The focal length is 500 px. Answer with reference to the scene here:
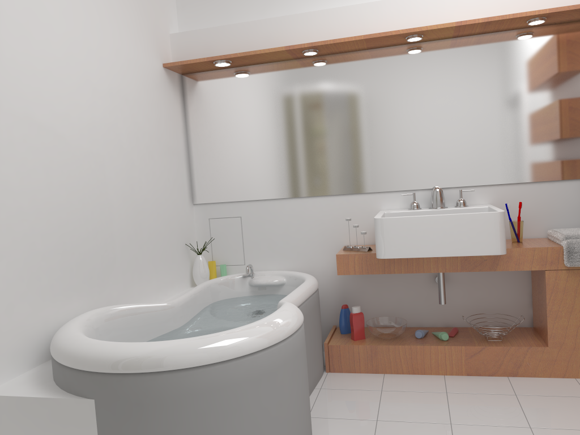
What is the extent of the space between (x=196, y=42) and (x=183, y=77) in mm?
284

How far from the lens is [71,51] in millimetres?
2322

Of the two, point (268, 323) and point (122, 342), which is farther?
point (268, 323)

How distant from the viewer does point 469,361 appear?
279cm

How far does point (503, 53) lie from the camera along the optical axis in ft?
9.60

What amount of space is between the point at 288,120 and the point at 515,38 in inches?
56.2

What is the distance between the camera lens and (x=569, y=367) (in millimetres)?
2666

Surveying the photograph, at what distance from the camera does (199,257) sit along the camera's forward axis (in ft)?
11.0

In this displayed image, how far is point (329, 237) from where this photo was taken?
10.8 ft

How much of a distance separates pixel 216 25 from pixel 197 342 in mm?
2397

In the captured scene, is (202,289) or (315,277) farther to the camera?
(315,277)

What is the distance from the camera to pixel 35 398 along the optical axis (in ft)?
5.59

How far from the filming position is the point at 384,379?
9.31 ft

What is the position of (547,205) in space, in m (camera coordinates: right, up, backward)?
(1.51, 0.07, -2.95)

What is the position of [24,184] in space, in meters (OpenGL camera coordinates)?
(-1.06, 0.13, -2.00)

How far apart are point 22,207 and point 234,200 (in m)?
1.58

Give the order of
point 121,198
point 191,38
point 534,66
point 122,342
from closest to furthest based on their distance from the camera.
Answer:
point 122,342
point 121,198
point 534,66
point 191,38

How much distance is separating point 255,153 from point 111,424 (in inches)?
81.4

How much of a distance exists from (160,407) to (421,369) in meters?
1.73

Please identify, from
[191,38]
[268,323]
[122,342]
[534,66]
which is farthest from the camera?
[191,38]

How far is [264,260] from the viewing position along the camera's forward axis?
11.2 feet

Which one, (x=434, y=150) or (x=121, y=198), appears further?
(x=434, y=150)

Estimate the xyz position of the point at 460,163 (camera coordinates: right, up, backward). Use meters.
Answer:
(1.03, 0.32, -3.04)
